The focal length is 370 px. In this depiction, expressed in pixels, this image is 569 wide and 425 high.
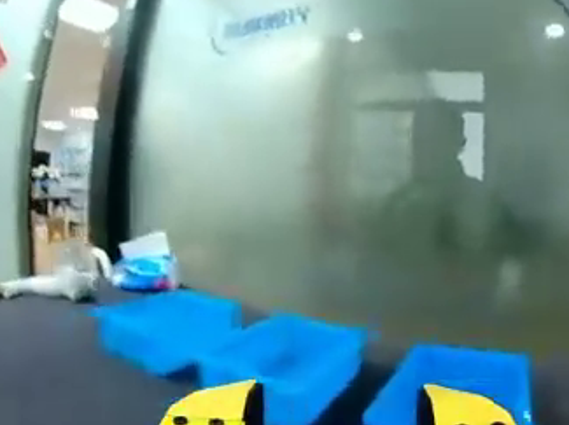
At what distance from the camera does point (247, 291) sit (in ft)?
2.247

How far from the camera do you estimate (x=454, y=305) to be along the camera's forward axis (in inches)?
18.60

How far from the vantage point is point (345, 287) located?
0.570 meters

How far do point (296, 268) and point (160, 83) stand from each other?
56.2cm

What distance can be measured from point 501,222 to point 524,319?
0.140 m

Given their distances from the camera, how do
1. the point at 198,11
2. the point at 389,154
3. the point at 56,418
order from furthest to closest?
the point at 198,11
the point at 389,154
the point at 56,418

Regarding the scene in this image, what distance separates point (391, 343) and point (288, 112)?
408mm

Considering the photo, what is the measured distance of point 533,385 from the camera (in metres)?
0.323

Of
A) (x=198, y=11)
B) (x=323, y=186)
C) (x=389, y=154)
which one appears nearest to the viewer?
(x=389, y=154)

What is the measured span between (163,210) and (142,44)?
0.459 m

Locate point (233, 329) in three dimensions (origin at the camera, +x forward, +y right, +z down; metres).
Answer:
(0.487, -0.072, 0.159)

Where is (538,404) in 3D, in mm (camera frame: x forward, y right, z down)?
(281, 255, 205)

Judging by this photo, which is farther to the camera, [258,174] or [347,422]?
[258,174]

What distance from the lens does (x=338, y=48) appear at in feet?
1.846

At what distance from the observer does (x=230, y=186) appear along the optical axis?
69.8 centimetres

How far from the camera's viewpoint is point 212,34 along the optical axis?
2.395 feet

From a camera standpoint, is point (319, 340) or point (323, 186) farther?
point (323, 186)

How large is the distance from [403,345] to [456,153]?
28.2 cm

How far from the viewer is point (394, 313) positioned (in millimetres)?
525

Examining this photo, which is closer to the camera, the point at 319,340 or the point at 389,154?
the point at 319,340

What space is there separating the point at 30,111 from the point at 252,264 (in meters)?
1.491

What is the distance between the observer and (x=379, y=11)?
20.50 inches

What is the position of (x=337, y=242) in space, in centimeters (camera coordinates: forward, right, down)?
(57.5, 8.2, 4.7)
